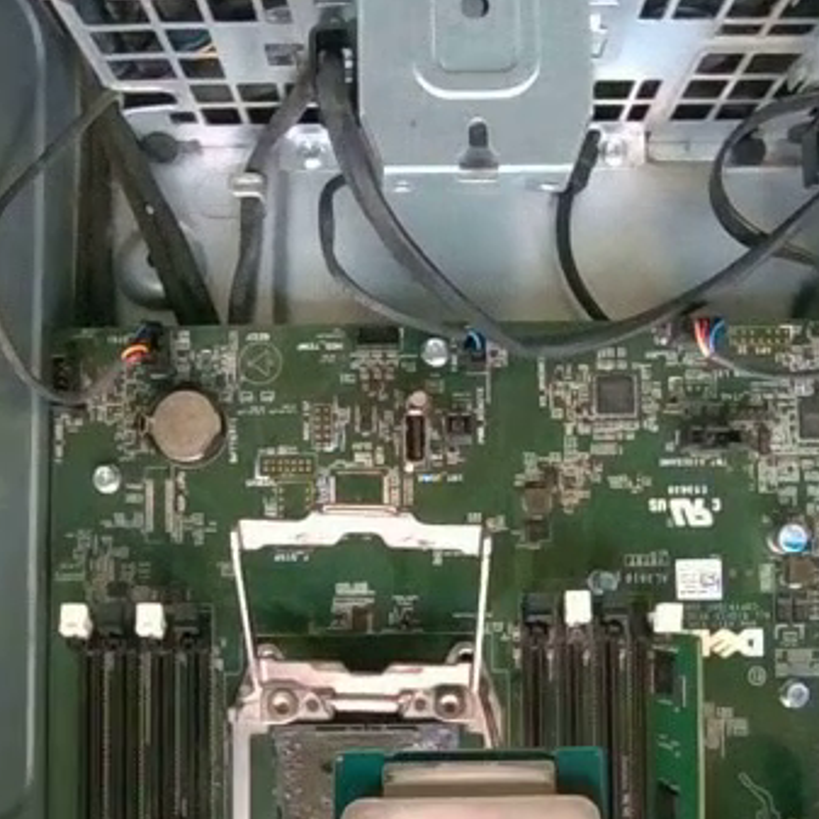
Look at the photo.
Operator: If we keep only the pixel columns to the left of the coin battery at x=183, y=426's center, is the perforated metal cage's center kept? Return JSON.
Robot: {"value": "no"}
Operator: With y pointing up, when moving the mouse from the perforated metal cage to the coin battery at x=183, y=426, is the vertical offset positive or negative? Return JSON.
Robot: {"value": "negative"}
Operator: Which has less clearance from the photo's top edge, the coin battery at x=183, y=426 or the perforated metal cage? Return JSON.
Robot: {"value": "the perforated metal cage"}
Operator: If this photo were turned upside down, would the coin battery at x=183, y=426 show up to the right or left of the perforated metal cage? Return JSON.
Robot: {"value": "right"}
